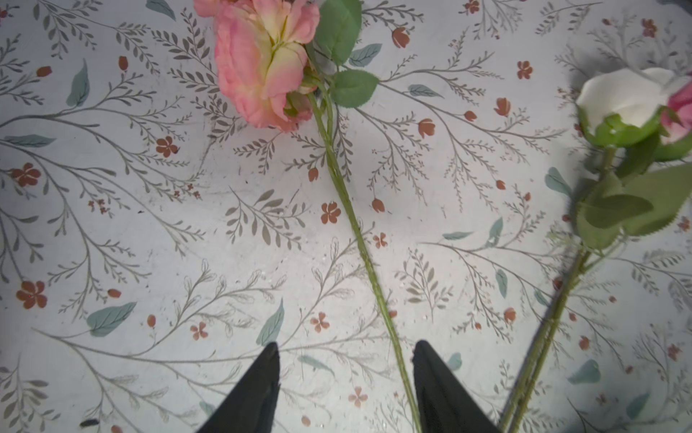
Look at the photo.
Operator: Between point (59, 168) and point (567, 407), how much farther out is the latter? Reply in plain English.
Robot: 4.3 centimeters farther.
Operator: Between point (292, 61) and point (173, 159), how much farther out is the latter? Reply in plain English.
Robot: 3.5 centimeters farther.
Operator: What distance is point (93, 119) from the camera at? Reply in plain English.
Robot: Approximately 17.2 centimeters.
